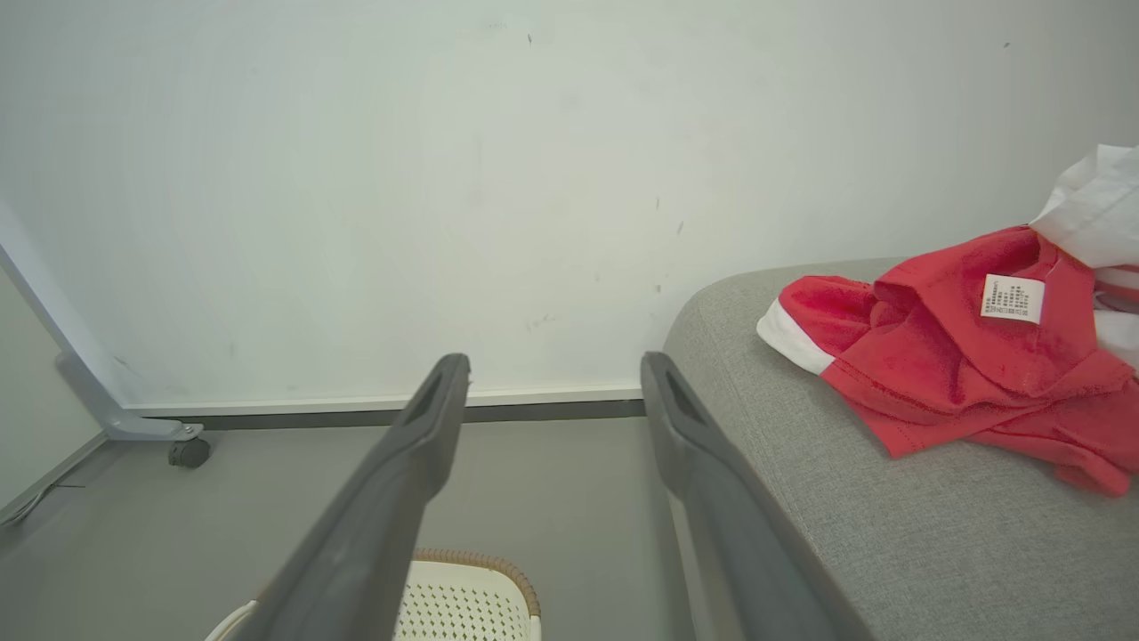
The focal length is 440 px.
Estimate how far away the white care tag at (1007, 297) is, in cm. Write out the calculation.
Physical size ≈ 3.0 cm
Endpoints: (984, 294), (1042, 302)
Size in pixels = √((1042 − 984)² + (302 − 294)²) = 59 px
Distance = focal length × physical size / size in pixels = 440 × 3.0 / 59 = 22.4 cm
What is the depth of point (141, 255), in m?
0.692
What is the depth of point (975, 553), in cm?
19.8
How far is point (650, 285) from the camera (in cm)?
65.1
